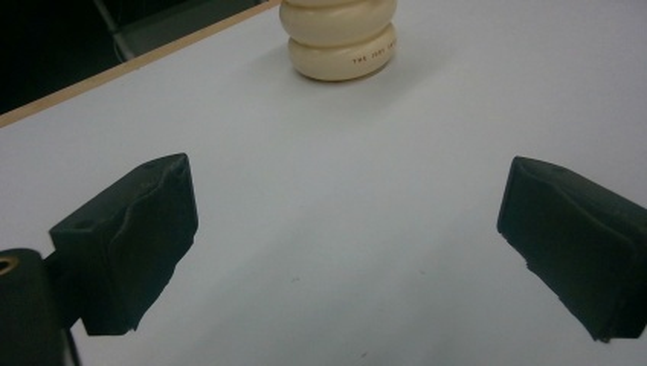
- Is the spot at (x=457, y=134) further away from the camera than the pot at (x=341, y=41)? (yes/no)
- No
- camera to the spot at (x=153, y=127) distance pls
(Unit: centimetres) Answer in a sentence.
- The spot at (x=153, y=127) has a depth from the camera of 29.1 cm.
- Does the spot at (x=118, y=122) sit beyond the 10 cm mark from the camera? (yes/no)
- Yes
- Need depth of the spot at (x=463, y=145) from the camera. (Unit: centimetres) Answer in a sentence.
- From where the picture was taken, the spot at (x=463, y=145) is about 21.8 cm away.
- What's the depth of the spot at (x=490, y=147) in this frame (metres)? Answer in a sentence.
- From the lens, the spot at (x=490, y=147) is about 0.214 m away.
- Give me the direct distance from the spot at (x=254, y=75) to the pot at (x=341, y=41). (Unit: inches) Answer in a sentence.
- Measured point to point, the spot at (x=254, y=75) and the pot at (x=341, y=41) are 4.2 in apart.
